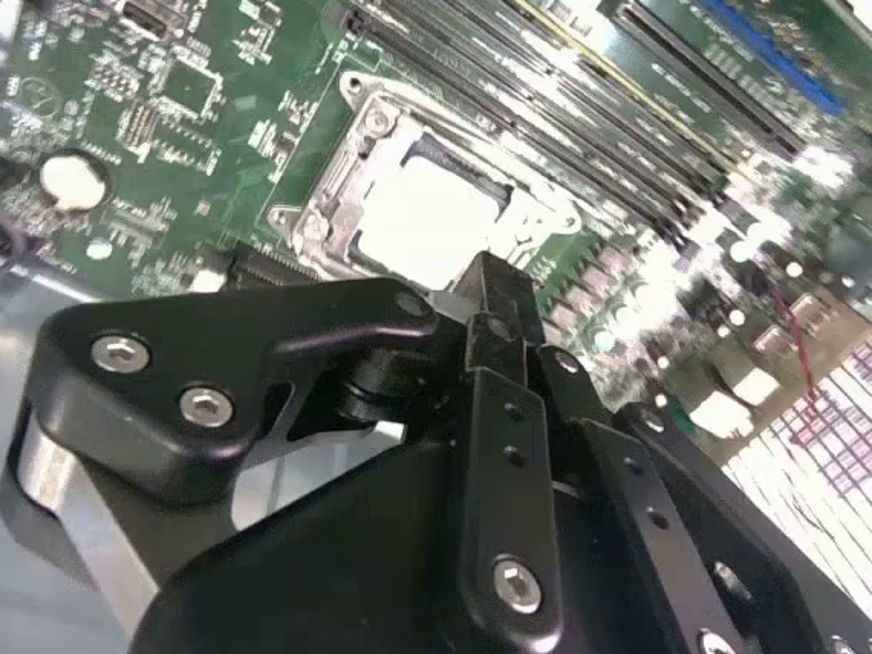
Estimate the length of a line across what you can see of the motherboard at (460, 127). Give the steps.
Real span ≈ 23.6 cm
Edge pixels: (17, 27), (839, 214)
Span in the image = √((839 − 17)² + (214 − 27)²) = 843 px
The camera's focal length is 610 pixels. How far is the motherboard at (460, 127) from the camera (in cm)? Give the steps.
Depth = focal length × real span ÷ span in the image = 610 × 23.6 ÷ 843 = 17.1 cm
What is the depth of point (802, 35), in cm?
15.2
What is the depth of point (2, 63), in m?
0.15
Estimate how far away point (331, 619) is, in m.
0.06
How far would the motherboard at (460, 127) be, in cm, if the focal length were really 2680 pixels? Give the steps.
Depth = focal length × real span ÷ span in the image = 2680 × 23.6 ÷ 843 = 75.0 cm
